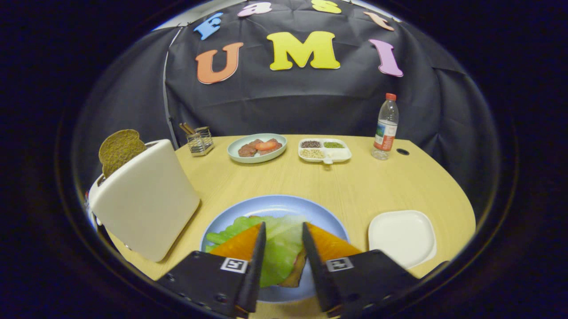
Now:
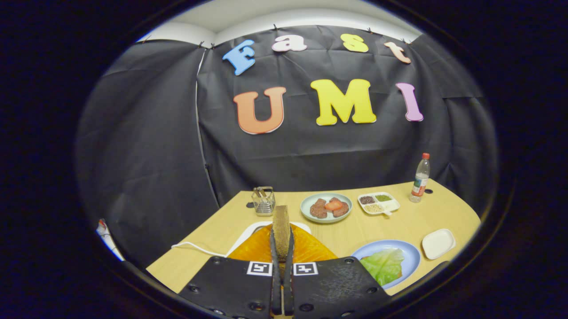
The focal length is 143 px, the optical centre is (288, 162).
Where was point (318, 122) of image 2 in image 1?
[272, 67]
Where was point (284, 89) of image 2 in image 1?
[241, 44]
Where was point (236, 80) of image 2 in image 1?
[201, 44]
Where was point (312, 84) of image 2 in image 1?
[269, 36]
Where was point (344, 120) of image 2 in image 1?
[301, 65]
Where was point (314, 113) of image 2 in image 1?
[269, 60]
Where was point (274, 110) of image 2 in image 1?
[229, 62]
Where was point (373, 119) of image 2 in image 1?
[336, 66]
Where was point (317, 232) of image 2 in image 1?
[231, 173]
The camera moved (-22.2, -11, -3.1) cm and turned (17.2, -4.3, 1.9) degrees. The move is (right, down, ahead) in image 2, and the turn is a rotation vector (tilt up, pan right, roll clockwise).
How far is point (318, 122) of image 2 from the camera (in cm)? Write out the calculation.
In image 1: (272, 67)
Lens distortion: too large to triangulate
Depth: about 75.8 cm
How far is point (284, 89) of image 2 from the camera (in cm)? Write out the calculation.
In image 1: (241, 44)
Lens distortion: too large to triangulate
Depth: about 74.1 cm
